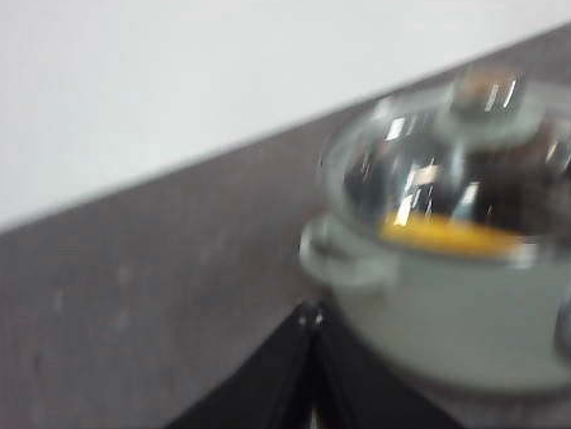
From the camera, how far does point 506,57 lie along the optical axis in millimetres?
905

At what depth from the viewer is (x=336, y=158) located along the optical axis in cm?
45.0

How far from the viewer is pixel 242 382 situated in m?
0.093

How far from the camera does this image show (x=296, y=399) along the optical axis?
0.103 meters

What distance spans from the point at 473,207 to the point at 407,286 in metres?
0.180

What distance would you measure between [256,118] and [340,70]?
0.476ft

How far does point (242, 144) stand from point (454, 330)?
0.524 metres

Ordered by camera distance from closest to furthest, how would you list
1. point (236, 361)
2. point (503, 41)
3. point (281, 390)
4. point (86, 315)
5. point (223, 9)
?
point (281, 390), point (236, 361), point (86, 315), point (223, 9), point (503, 41)

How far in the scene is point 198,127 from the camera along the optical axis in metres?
0.784

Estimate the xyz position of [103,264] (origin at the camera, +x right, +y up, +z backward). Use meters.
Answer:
(-0.194, -0.053, -0.627)

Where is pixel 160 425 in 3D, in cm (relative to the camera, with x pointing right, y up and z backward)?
(-9.2, -15.6, -43.4)

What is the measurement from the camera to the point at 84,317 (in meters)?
0.557

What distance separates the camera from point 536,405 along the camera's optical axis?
0.384 meters

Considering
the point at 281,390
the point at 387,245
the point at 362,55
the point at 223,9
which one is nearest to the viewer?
the point at 281,390

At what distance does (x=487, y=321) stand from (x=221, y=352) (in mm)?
233

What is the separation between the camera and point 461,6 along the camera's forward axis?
2.907ft

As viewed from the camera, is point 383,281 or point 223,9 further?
point 223,9

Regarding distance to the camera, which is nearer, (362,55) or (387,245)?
(387,245)

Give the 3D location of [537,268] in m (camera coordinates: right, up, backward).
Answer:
(0.138, -0.030, -0.313)

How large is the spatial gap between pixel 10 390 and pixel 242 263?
0.227 meters

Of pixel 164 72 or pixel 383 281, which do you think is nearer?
pixel 383 281

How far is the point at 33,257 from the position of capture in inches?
26.21

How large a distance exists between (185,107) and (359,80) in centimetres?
27.0
